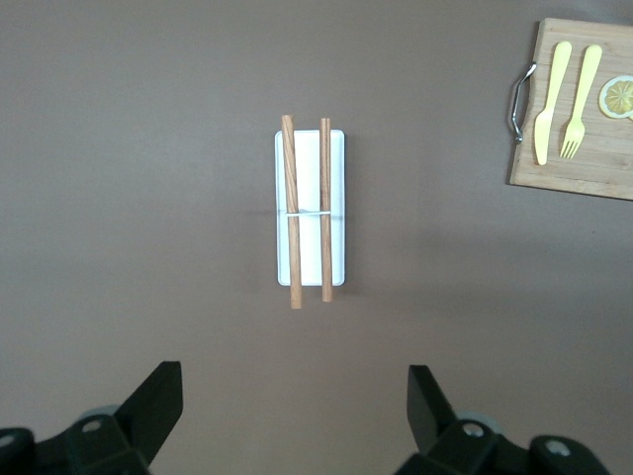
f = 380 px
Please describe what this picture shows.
A plain greyish-brown surface is seen from above, with a narrow white rectangular object and two wooden sticks lying across it near the middle. At the upper right is a wooden board with a metal handle, holding a pale yellow knife and fork and a citrus slice. Two black gripper fingers reach in from the bottom corners.
How far from the camera would you say the tray @ (311, 187) is? Use centimetres.
59.8 cm
I need to know if the surface at (88, 310) is closer than 100 cm to the camera.
yes
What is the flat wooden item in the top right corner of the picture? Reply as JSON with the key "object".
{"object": "wooden board with a metal handle"}
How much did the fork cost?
The photo can't tell me what the fork cost.
So how far away from us is the surface at (554, 378) in this picture? Use centimetres.
62.6 cm
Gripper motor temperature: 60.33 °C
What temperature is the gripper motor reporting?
60.33 °C
